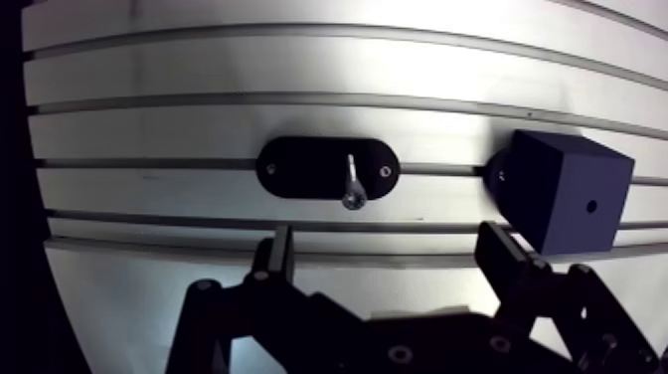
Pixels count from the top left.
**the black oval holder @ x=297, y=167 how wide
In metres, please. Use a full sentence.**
In reality, the black oval holder @ x=297, y=167 is 0.044 m wide.

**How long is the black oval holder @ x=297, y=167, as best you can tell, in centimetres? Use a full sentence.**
The actual length of the black oval holder @ x=297, y=167 is close to 10.4 cm.

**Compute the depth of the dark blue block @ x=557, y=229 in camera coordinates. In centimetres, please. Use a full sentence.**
From the viewpoint of this photo, the dark blue block @ x=557, y=229 is 22.4 cm away.

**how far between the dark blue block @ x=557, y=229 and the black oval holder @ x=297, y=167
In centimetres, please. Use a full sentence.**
distance from the dark blue block @ x=557, y=229 to the black oval holder @ x=297, y=167 is roughly 18.7 cm

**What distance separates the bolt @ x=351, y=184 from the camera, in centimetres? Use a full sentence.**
The z-distance from the camera to the bolt @ x=351, y=184 is 23.9 cm.

